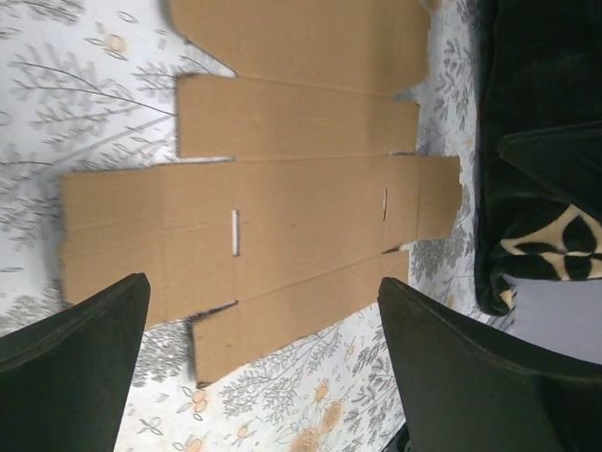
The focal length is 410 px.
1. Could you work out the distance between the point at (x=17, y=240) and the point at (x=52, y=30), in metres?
0.091 metres
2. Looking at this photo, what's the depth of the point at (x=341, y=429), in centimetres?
39.4 centimetres
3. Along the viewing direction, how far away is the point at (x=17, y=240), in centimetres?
16.5 centimetres
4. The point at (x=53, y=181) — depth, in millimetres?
172 millimetres
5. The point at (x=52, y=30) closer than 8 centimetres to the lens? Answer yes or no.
No
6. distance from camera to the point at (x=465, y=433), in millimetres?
87 millimetres
